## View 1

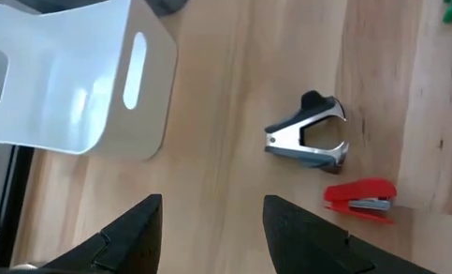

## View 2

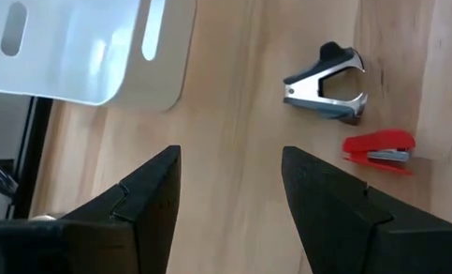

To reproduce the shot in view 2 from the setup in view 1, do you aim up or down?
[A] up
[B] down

[B]

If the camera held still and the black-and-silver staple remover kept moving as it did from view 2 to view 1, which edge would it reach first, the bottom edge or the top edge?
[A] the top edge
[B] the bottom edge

[B]

